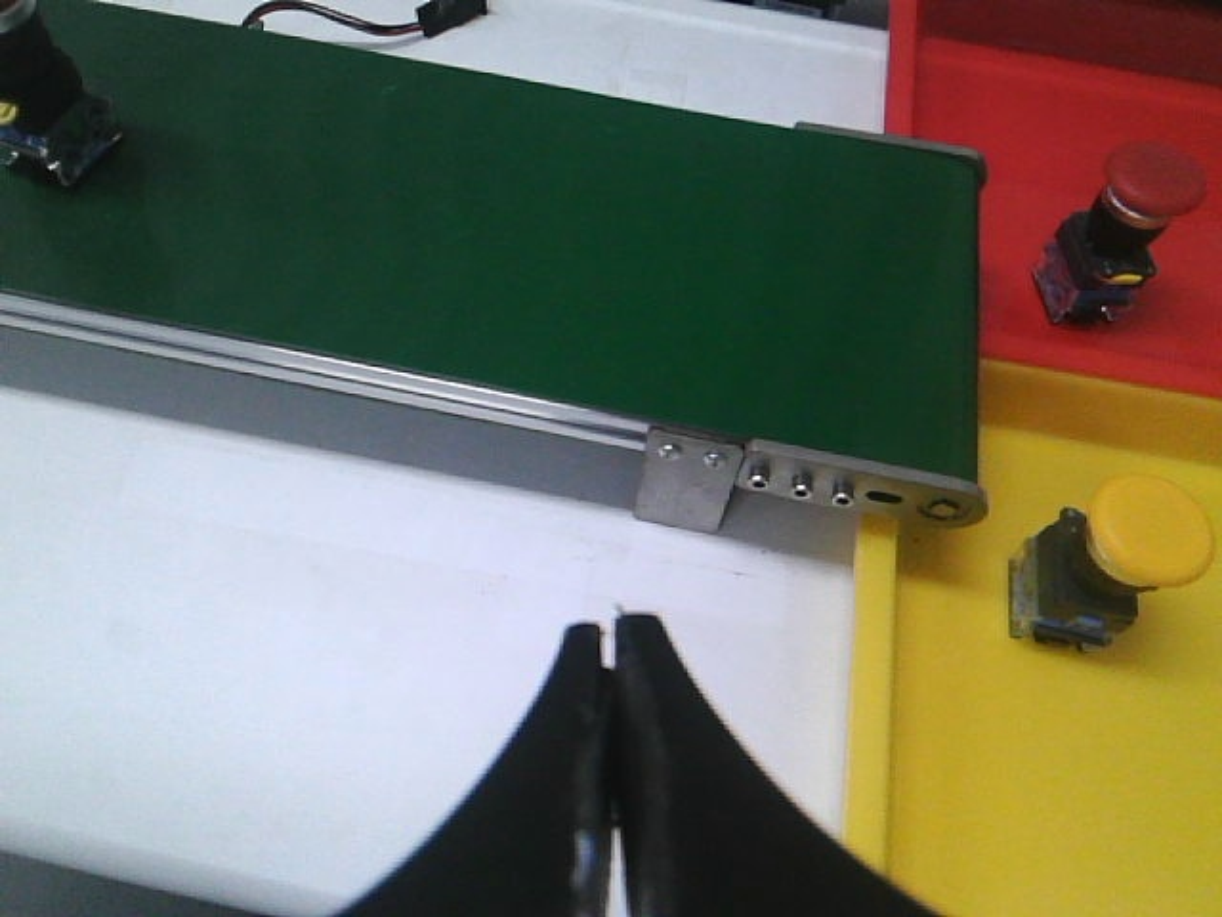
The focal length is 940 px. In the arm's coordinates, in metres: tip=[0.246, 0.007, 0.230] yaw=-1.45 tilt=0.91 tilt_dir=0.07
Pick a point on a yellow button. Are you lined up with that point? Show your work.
Yellow button: pixel (1148, 530)
Spot straight below the gripper: (591, 899)
Error right in the picture ≈ 0.174 m
Error up in the picture ≈ 0.094 m
Picture right, in the arm's axes = (cos(yaw), sin(yaw)) = (cos(-1.45), sin(-1.45)) = (0.121, -0.993)
Picture up, in the arm's axes = (-sin(yaw), cos(yaw)) = (0.993, 0.121)
Move = error right × picture right + error up × picture up = 0.174 × (0.121, -0.993) + 0.094 × (0.993, 0.121) = (0.114, -0.161) m
New position = tip + move = (0.246, 0.007) + (0.114, -0.161) = (0.360, -0.154) m
Length of the move = √(0.114² + (-0.161)²) = 0.197 m
Lined up (within 0.02 m)? 0.197 ≥ 0.02, so no
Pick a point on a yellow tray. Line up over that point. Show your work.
Yellow tray: pixel (1054, 772)
Spot straight below the gripper: (591, 899)
Error right in the picture ≈ 0.162 m
Error up in the picture ≈ 0.038 m
Picture right, in the arm's axes = (cos(yaw), sin(yaw)) = (cos(-1.45), sin(-1.45)) = (0.121, -0.993)
Picture up, in the arm's axes = (-sin(yaw), cos(yaw)) = (0.993, 0.121)
Move = error right × picture right + error up × picture up = 0.162 × (0.121, -0.993) + 0.038 × (0.993, 0.121) = (0.057, -0.156) m
New position = tip + move = (0.246, 0.007) + (0.057, -0.156) = (0.303, -0.149) m
Length of the move = √(0.057² + (-0.156)²) = 0.166 m
Lined up already (within 0.02 m)? 0.166 ≥ 0.02, so no
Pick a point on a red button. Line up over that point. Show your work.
Red button: pixel (1156, 180)
Spot straight below the gripper: (591, 899)
Error right in the picture ≈ 0.222 m
Error up in the picture ≈ 0.243 m
Picture right, in the arm's axes = (cos(yaw), sin(yaw)) = (cos(-1.45), sin(-1.45)) = (0.121, -0.993)
Picture up, in the arm's axes = (-sin(yaw), cos(yaw)) = (0.993, 0.121)
Move = error right × picture right + error up × picture up = 0.222 × (0.121, -0.993) + 0.243 × (0.993, 0.121) = (0.268, -0.191) m
New position = tip + move = (0.246, 0.007) + (0.268, -0.191) = (0.514, -0.184) m
Length of the move = √(0.268² + (-0.191)²) = 0.329 m
Lined up already (within 0.02 m)? 0.329 ≥ 0.02, so no
